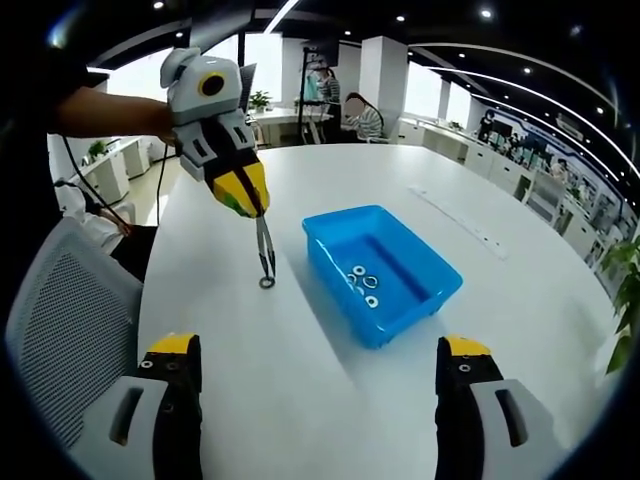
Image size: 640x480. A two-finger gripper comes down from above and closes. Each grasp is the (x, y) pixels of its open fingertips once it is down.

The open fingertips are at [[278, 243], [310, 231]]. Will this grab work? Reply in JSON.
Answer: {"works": false, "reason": "finger_hits_object"}

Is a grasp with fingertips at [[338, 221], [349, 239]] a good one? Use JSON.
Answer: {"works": true}

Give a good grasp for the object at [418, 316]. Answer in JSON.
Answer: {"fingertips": [[321, 307], [360, 288]]}

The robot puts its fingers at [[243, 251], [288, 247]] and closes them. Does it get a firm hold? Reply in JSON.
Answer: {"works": true}

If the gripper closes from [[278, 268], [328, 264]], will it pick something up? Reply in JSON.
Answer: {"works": false, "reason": "misses"}

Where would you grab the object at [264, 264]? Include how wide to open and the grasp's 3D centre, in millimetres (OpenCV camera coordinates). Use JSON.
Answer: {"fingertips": [[249, 248], [283, 245]], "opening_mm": 36, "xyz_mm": [-57, 2, 212]}

